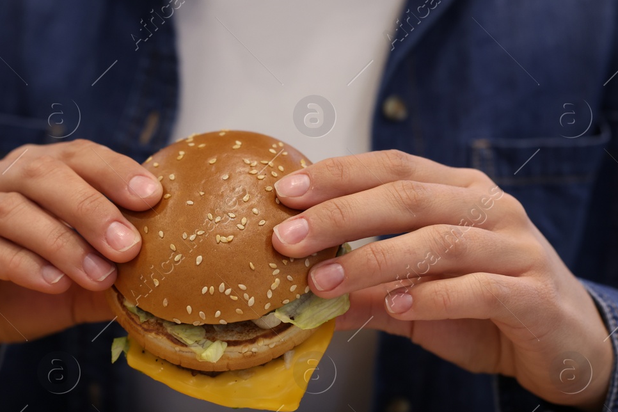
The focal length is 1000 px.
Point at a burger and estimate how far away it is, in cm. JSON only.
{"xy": [221, 276], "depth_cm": 36.9}
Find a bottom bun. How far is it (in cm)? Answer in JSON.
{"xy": [232, 334], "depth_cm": 38.5}
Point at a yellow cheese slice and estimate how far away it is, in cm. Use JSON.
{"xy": [245, 381], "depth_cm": 38.4}
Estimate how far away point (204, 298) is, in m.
0.371
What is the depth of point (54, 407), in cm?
55.3
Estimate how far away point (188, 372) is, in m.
0.390
